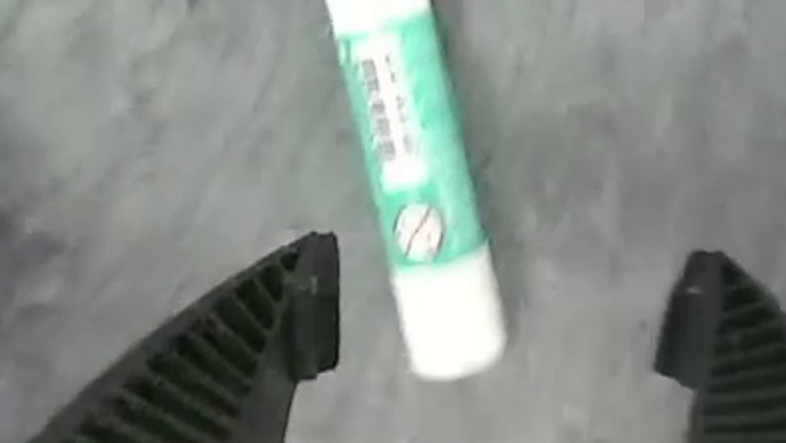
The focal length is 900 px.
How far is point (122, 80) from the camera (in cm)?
19.1
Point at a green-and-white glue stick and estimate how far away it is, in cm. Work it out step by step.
Pixel: (411, 158)
Edge pixels: (368, 174), (465, 152)
Size in pixels = sqrt((465 - 368)^2 + (174 - 152)^2) = 99 px
True size: about 2.1 cm
Depth = focal length * true size / size in pixels = 900 * 2.1 / 99 = 19.1 cm
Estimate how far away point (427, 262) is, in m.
0.191
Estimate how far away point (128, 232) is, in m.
0.194
